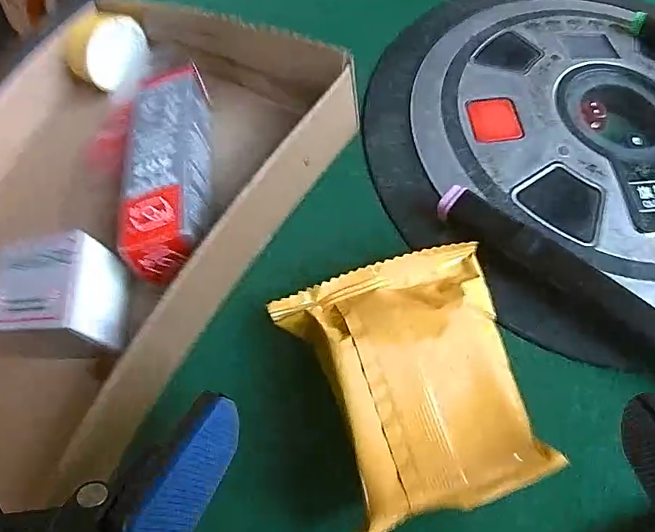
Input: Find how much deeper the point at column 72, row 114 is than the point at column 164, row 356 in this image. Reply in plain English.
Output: About 3.4 inches.
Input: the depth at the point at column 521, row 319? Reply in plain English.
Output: The depth is 5.5 inches.
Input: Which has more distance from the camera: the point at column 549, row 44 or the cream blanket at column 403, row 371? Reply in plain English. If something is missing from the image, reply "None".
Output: None
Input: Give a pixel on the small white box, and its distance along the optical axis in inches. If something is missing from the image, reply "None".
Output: column 55, row 293, 5.3 inches
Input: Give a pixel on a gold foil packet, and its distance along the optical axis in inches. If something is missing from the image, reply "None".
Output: column 426, row 381, 4.6 inches
